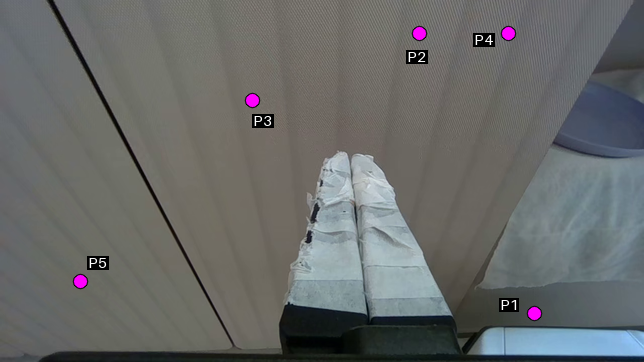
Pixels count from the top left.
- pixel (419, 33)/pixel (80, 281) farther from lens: pixel (80, 281)
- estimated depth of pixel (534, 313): 60 cm
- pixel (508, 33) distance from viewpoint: 24 cm
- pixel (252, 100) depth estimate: 27 cm
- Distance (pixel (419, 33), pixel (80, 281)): 52 cm
